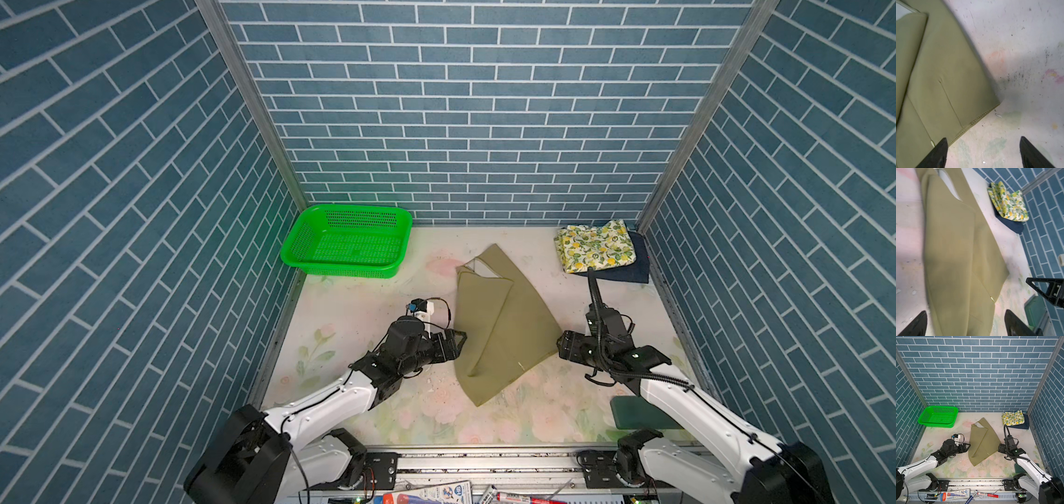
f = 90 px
Query: What side-to-side motion aligns the claw with the cloth at (x=951, y=255) (mm)?
Result: 31 mm to the left
Query: If I want the jaws centered on the cloth at (x=951, y=255) vertically in the wrist view, how far up or down do I go (mm)?
Result: 4 mm up
Query: Robot, how far forward along the tool axis is the cloth at (x=951, y=255) from your fingertips (mm)?
Result: 109 mm
